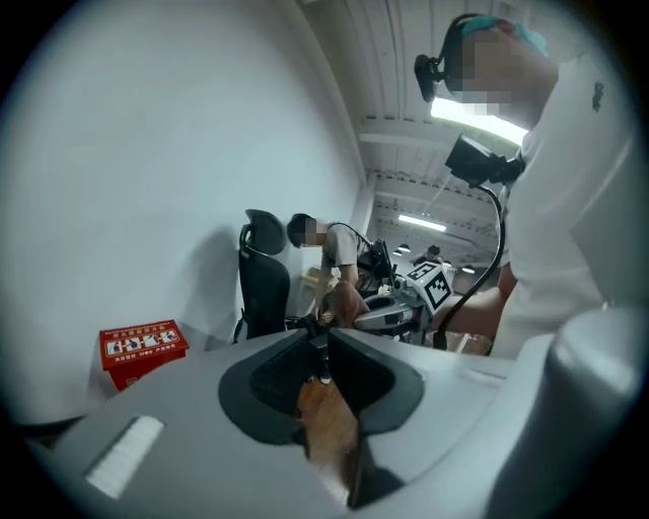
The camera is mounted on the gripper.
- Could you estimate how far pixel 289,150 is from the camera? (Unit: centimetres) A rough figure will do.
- About 86 cm
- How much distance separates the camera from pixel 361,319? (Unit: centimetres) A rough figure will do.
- About 25 cm
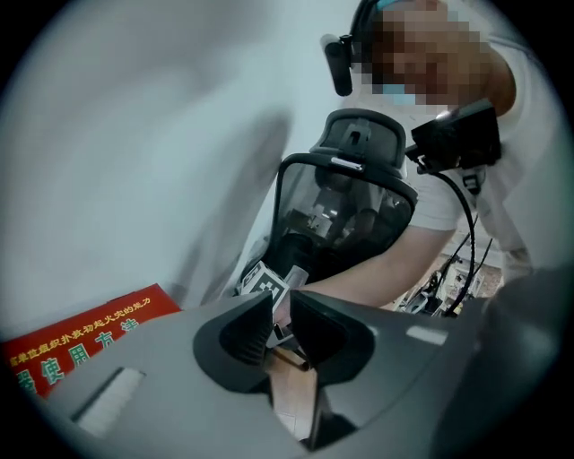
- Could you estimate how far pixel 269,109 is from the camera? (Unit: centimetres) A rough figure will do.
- About 25 cm
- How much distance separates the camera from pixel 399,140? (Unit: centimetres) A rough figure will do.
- About 25 cm
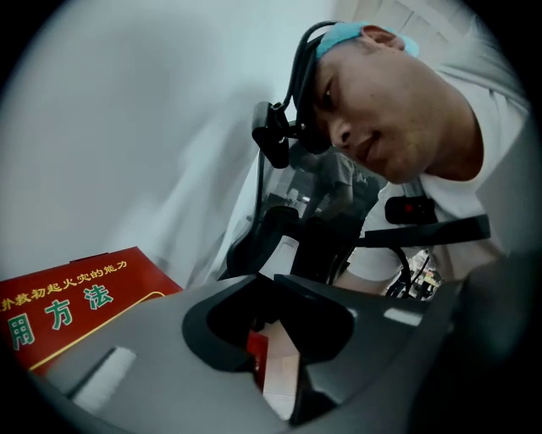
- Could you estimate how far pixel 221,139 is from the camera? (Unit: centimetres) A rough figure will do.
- About 24 cm
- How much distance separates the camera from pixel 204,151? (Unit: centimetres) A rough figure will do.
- About 21 cm
